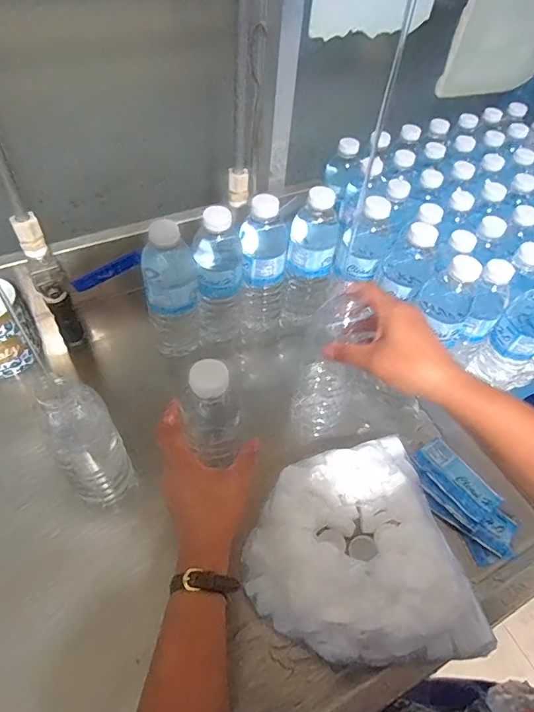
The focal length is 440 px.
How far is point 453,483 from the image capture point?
0.52 m

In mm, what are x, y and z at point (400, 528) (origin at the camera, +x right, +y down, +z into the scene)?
(137, 176, 456)

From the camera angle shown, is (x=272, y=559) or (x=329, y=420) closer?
(x=272, y=559)

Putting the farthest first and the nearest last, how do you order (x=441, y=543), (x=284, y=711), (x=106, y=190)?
1. (x=106, y=190)
2. (x=441, y=543)
3. (x=284, y=711)

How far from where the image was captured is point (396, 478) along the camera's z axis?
47.1cm

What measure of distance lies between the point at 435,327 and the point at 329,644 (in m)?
0.34

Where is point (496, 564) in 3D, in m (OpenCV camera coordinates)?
(0.245, 0.222, 0.474)

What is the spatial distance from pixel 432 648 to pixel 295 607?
5.15 inches

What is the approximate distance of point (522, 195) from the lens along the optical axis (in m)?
0.65

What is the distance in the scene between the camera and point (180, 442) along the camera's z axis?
0.41 meters

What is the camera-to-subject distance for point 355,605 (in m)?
0.40

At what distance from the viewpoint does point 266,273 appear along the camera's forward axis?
0.55 metres

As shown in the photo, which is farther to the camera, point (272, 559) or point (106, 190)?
point (106, 190)

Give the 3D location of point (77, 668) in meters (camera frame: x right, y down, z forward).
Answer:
(-0.168, 0.277, 0.394)

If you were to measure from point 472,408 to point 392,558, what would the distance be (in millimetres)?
177

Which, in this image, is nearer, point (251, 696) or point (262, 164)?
point (251, 696)

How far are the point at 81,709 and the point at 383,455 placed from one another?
0.37m

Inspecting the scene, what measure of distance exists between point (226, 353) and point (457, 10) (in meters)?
0.61

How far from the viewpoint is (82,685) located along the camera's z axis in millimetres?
388

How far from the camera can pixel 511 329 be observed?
552 mm

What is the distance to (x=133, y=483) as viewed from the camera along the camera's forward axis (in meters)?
0.50

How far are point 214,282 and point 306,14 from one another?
35.6cm

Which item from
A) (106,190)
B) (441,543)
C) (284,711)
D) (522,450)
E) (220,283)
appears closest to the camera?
(522,450)
